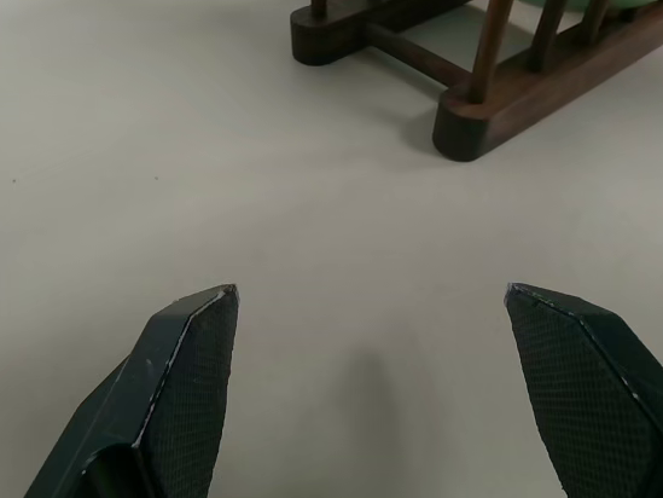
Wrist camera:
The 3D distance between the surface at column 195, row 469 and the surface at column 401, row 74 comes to 8.2 inches.
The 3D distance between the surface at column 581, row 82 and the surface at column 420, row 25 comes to 3.7 inches.
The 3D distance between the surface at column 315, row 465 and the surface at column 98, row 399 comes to 2.5 inches.
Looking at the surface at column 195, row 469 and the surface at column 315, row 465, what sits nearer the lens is the surface at column 195, row 469.
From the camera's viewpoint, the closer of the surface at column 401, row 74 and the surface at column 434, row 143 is the surface at column 434, row 143.
